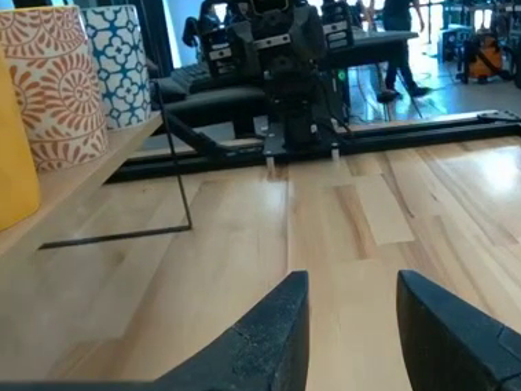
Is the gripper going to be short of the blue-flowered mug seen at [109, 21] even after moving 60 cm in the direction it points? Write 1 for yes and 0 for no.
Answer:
0
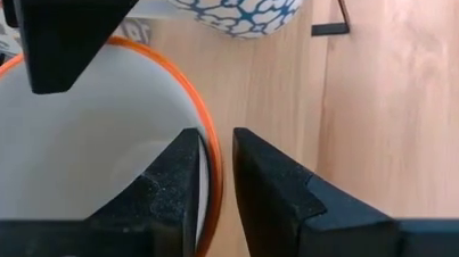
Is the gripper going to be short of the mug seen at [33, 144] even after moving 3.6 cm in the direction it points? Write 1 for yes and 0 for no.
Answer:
0
